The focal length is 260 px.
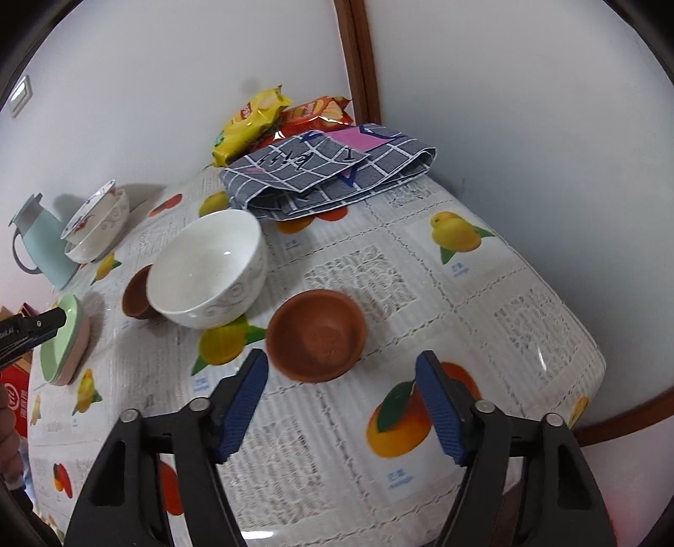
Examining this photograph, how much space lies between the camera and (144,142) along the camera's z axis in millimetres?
388

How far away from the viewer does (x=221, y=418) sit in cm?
6.5

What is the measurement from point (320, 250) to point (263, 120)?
0.296m

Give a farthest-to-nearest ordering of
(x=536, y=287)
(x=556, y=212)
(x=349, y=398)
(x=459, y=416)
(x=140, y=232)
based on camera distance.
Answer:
1. (x=140, y=232)
2. (x=556, y=212)
3. (x=536, y=287)
4. (x=349, y=398)
5. (x=459, y=416)

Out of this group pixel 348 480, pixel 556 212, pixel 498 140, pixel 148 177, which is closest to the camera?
pixel 348 480

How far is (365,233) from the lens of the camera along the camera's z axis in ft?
0.871

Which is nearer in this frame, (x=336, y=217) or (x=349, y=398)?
(x=349, y=398)

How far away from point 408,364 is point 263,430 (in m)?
0.118

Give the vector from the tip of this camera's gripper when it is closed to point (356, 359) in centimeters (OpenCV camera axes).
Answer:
(0.8, 1.0, 3.4)

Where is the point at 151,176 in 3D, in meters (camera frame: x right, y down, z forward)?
(-0.450, -0.261, 0.451)

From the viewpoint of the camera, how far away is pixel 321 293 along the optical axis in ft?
0.641

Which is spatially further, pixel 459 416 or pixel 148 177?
pixel 148 177

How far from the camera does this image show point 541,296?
187 mm

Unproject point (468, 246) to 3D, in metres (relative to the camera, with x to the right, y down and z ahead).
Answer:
(0.122, -0.039, 0.227)

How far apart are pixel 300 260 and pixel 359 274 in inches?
2.52

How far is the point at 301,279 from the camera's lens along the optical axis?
9.53 inches

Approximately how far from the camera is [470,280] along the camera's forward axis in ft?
0.675

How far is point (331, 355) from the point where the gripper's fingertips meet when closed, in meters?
0.058

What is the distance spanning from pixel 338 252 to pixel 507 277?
0.164 metres

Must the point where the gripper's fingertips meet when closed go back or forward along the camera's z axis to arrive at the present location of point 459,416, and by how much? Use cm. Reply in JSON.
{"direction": "back", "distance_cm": 6.5}

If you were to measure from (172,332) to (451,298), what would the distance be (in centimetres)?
27.2

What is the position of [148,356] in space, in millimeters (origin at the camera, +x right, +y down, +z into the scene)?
(-205, 73, 213)

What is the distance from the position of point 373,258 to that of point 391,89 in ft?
1.531

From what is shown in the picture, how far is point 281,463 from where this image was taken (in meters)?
0.148

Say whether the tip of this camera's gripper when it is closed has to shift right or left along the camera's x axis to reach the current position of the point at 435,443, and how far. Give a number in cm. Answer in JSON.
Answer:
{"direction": "right", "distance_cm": 6.0}

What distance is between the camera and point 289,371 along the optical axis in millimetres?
161
